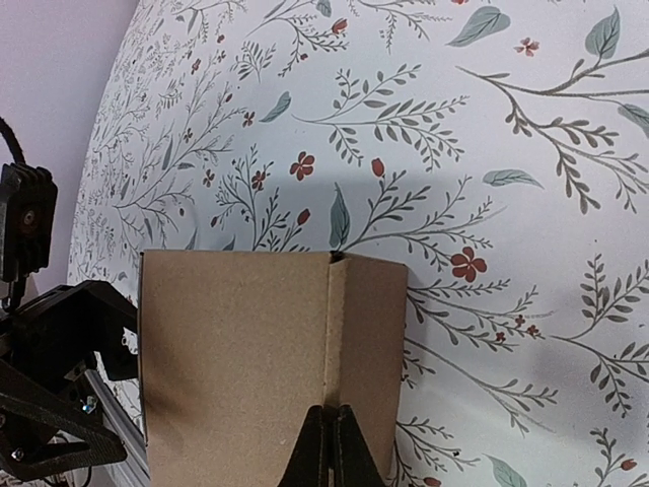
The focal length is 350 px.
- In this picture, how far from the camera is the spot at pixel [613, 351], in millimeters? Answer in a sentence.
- Relative to the camera, the spot at pixel [613, 351] sits at a depth of 92 millimeters.
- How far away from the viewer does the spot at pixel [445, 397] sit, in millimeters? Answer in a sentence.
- The distance between the lens and the spot at pixel [445, 397] is 130 millimeters.
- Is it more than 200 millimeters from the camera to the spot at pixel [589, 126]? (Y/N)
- N
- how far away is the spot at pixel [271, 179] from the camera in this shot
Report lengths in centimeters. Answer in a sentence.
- In camera coordinates, the spot at pixel [271, 179] has a depth of 20.4 centimeters.
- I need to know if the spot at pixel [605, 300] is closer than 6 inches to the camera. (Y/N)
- Y
